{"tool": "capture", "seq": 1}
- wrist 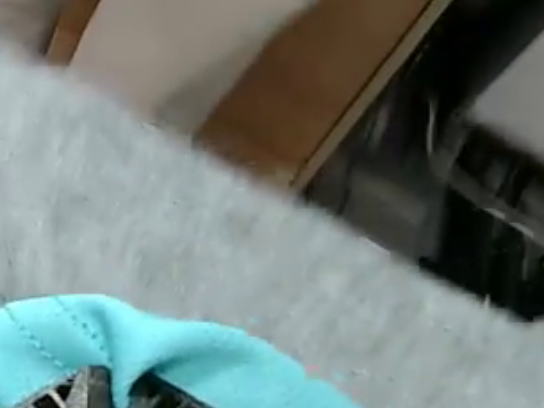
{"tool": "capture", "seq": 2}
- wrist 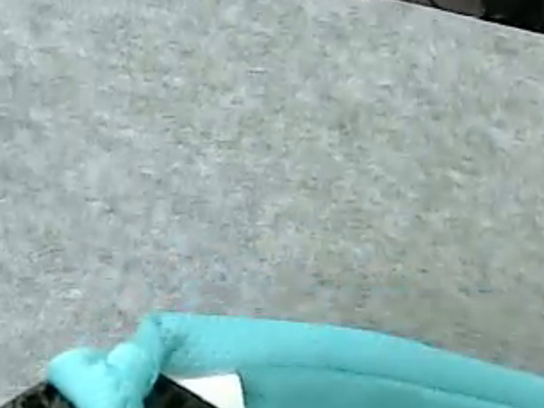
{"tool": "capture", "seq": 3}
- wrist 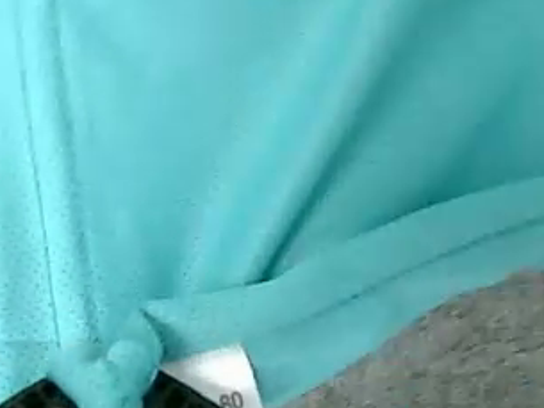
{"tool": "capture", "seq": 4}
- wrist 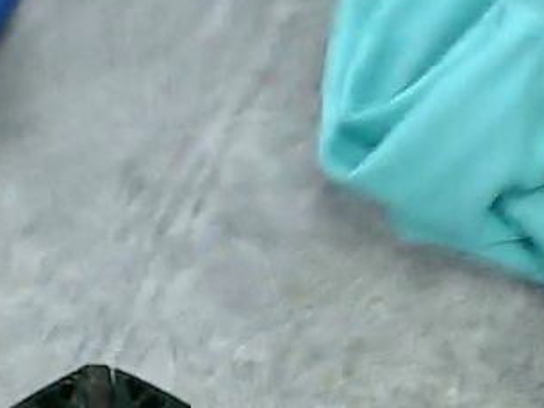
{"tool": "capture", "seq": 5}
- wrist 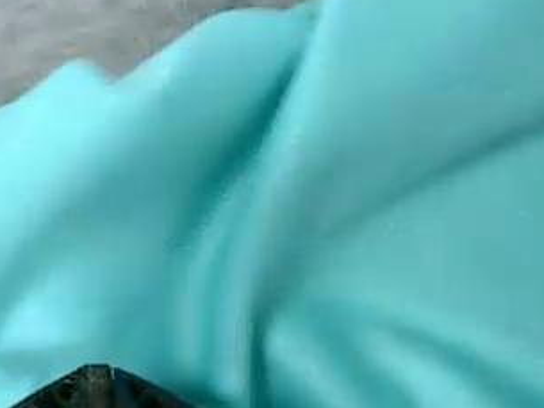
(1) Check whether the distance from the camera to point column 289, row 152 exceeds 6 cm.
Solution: yes
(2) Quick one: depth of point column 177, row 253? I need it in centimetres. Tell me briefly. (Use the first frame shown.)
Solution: It's about 21.9 cm away.
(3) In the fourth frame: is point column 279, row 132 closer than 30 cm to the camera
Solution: yes
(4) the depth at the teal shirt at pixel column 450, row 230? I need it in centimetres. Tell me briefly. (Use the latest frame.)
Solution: 13.3 cm, roughly.
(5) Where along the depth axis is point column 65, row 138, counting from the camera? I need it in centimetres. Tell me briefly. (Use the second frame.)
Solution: Around 32.3 cm.
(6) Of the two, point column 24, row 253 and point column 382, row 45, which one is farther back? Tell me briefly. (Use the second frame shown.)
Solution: Point column 382, row 45 is more distant.
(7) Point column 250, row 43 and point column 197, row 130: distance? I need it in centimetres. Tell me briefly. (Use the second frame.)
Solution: I'd say 5.0 cm.
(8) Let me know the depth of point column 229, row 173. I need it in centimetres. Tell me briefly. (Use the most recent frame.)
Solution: I'd estimate 13.0 cm.
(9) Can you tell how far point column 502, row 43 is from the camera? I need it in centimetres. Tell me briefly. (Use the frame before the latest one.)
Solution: Roughly 20.1 cm from the viewpoint.
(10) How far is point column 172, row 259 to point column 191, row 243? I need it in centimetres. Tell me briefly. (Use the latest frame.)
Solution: They're about 0.4 cm apart.
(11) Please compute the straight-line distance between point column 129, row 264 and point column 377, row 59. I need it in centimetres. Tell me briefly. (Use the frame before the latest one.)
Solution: Roughly 8.7 cm.
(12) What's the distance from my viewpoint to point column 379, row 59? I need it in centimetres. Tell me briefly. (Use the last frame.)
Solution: It's 12.5 cm away.
